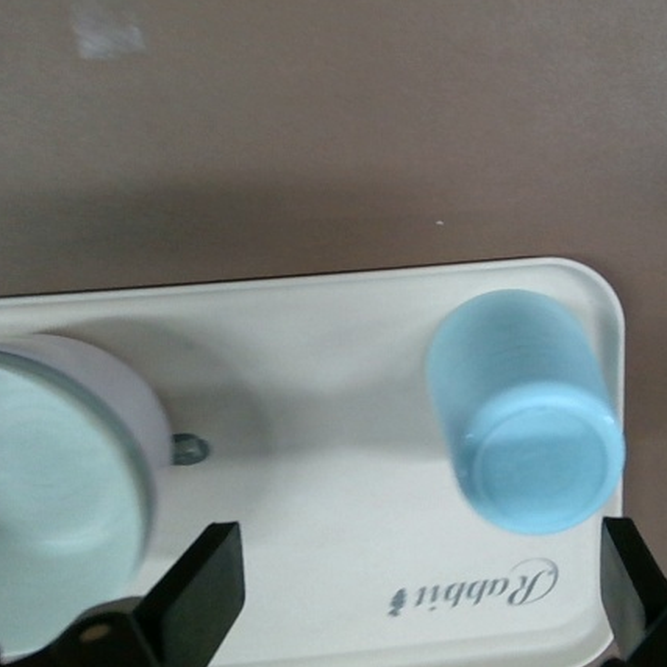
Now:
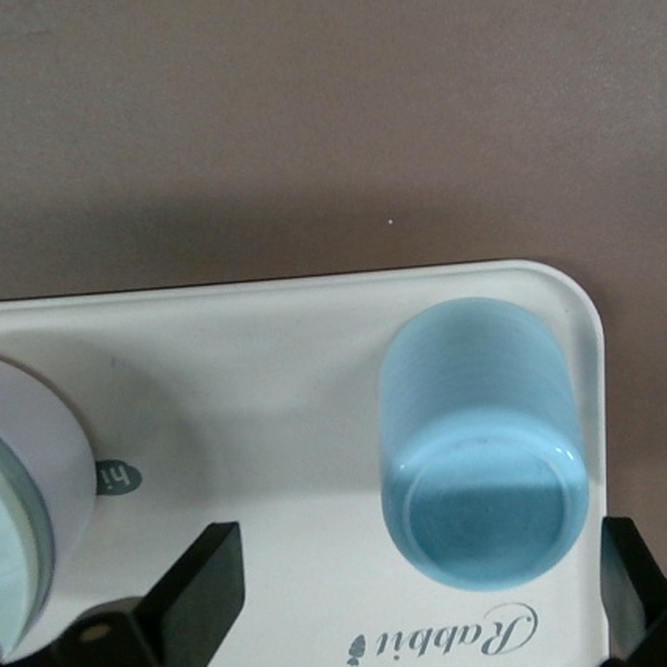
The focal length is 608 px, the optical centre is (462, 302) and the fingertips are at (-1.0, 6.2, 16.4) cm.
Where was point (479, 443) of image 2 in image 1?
[535, 411]
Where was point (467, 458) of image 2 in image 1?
[526, 423]
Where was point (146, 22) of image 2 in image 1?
[228, 45]
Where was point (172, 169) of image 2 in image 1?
[244, 173]
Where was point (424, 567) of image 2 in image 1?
[488, 515]
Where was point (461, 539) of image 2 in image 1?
[523, 490]
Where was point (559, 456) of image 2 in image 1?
[603, 420]
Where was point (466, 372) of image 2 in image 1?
[515, 353]
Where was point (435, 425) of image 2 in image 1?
[498, 397]
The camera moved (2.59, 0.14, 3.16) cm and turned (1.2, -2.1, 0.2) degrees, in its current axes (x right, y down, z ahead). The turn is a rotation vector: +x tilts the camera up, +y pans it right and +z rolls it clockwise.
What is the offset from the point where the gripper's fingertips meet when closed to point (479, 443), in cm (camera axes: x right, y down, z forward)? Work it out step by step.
Same point in image 1: (535, 411)
Lens distortion: small
With the camera's turn undone = (535, 411) rotated by (-1.2, 2.1, -0.2) degrees = (558, 424)
Shift in x = 558 - 479 = 79 px
Pixels from centre = 558 - 462 = 96 px
Depth = (focal length * move right - pixels from centre * move ahead) / shift = (608 * 2.59 - 96 * 3.16) / 79 = (1574.72 - 303.36) / 79 = 1271.36 / 79 = 16.1 cm
Right of the camera = (x - centre x) * depth / focal length = (479 - 462) * 16.1 / 608 = 0.5 cm
Down from the camera = (y - centre y) * depth / focal length = (443 - 302) * 16.1 / 608 = 3.7 cm
Offset = (right, down, depth) - fingertips = (0.5, 3.7, 16.1) - (-1.0, 6.2, 16.4) = (1.5, -2.5, -0.3) cm
Between the fingers? no
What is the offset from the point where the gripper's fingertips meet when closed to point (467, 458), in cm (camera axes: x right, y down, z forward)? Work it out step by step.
Same point in image 1: (526, 423)
Lens distortion: small
With the camera's turn undone = (526, 423) rotated by (-1.2, 2.1, -0.2) degrees = (549, 437)
Shift in x = 549 - 467 = 82 px
Pixels from centre = 549 - 462 = 87 px
Depth = (focal length * move right - pixels from centre * move ahead) / shift = (608 * 2.59 - 87 * 3.16) / 82 = (1574.72 - 274.92) / 82 = 1299.8 / 82 = 15.9 cm
Right of the camera = (x - centre x) * depth / focal length = (467 - 462) * 15.9 / 608 = 0.1 cm
Down from the camera = (y - centre y) * depth / focal length = (458 - 302) * 15.9 / 608 = 4.1 cm
Offset = (right, down, depth) - fingertips = (0.1, 4.1, 15.9) - (-1.0, 6.2, 16.4) = (1.1, -2.1, -0.5) cm
Between the fingers? no
